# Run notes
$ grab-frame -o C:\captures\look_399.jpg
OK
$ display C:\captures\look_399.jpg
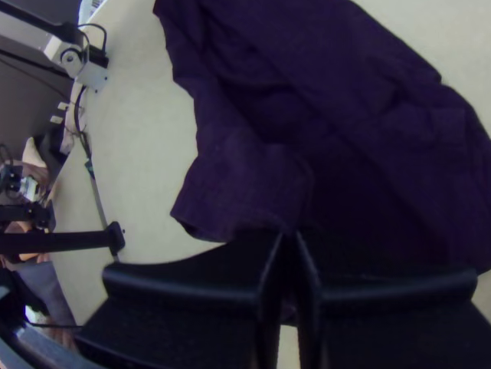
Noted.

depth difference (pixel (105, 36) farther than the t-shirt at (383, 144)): 22.6 centimeters
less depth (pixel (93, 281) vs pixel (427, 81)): pixel (427, 81)
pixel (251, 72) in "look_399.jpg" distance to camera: 27.4 centimeters
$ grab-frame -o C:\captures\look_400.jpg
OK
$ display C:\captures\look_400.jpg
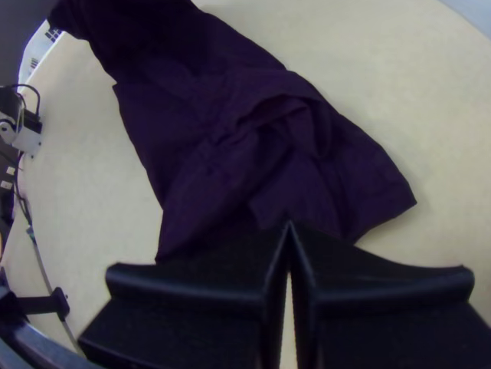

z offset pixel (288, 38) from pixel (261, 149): 6.0 centimeters
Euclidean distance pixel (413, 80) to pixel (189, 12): 31.4 centimeters
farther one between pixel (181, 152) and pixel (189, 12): pixel (189, 12)
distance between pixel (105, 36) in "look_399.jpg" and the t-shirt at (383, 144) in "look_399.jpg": 55.5 centimeters
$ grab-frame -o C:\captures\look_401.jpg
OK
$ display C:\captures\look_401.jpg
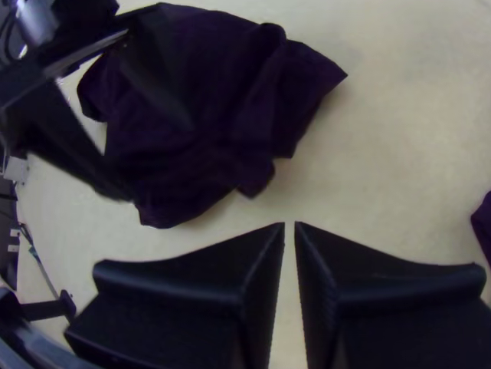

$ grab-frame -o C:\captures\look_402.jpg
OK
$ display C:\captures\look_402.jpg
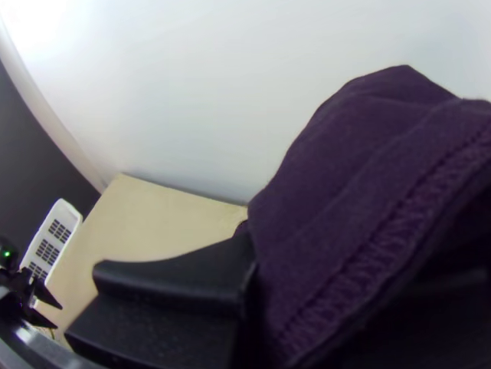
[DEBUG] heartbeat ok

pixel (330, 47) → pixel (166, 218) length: 58.1 centimeters
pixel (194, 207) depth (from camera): 66.8 centimeters
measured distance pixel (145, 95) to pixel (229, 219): 33.2 centimeters
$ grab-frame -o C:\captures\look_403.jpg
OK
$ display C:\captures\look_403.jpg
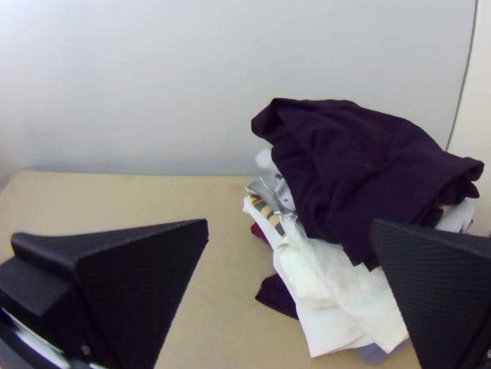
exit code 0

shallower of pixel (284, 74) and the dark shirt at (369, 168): the dark shirt at (369, 168)
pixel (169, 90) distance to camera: 56.7 centimeters
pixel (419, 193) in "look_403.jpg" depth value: 19.9 centimeters
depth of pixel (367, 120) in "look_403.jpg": 29.4 centimeters
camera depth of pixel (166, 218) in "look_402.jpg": 68.6 centimeters
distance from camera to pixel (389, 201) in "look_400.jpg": 20.0 centimeters
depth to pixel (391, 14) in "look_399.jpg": 21.5 centimeters
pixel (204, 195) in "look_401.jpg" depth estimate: 23.1 centimeters
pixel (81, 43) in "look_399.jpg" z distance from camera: 40.5 centimeters
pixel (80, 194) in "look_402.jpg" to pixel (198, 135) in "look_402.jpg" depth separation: 115.7 centimeters
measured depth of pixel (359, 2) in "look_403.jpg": 40.6 centimeters
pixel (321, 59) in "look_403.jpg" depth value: 49.6 centimeters
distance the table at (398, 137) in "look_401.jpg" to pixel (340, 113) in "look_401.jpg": 5.8 centimeters
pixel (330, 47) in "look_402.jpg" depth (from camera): 27.1 centimeters
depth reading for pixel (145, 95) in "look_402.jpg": 51.9 centimeters
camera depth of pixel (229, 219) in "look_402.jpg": 60.0 centimeters
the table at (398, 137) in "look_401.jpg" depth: 20.0 centimeters
